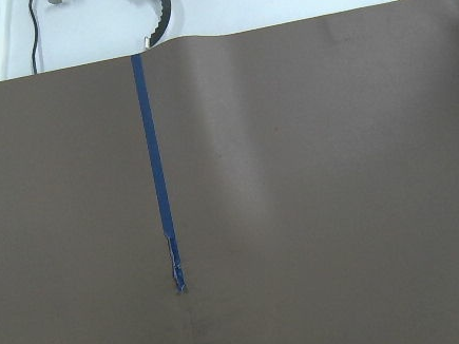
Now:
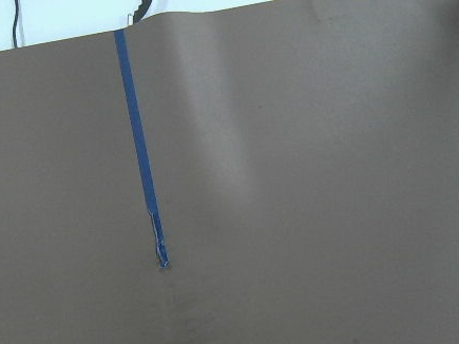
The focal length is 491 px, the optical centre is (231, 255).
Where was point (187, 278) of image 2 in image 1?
[204, 301]
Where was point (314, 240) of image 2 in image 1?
[332, 262]
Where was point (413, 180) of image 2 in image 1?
[432, 201]
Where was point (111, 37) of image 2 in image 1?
[127, 62]
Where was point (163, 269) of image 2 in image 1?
[179, 293]
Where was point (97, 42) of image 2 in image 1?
[114, 67]
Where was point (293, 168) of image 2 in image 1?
[310, 190]
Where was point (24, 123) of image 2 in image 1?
[43, 148]
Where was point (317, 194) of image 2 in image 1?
[334, 216]
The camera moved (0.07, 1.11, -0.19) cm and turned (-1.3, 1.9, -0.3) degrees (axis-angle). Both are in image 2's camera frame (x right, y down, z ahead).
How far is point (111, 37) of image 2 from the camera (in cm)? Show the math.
Match in image 1: (127, 62)
Lens distortion: small
Without the rotation = (127, 62) rotated by (1.3, -1.9, 0.3) degrees = (110, 47)
Shift in y = 47 - 37 = 10 px
Pixels from centre = 47 - 255 = -208 px
Depth = (focal length * move down - pixels from centre * move ahead) / shift = (491 * 1.11 - (-208) * (-0.19)) / 10 = (545.01 - 39.52) / 10 = 505.49 / 10 = 50.5 cm
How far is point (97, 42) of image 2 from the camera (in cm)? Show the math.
Match in image 1: (114, 67)
Lens distortion: small
Without the rotation = (114, 67) rotated by (1.3, -1.9, 0.3) degrees = (97, 52)
Shift in y = 52 - 42 = 10 px
Pixels from centre = 52 - 255 = -203 px
Depth = (focal length * move down - pixels from centre * move ahead) / shift = (491 * 1.11 - (-203) * (-0.19)) / 10 = (545.01 - 38.57) / 10 = 506.44 / 10 = 50.6 cm
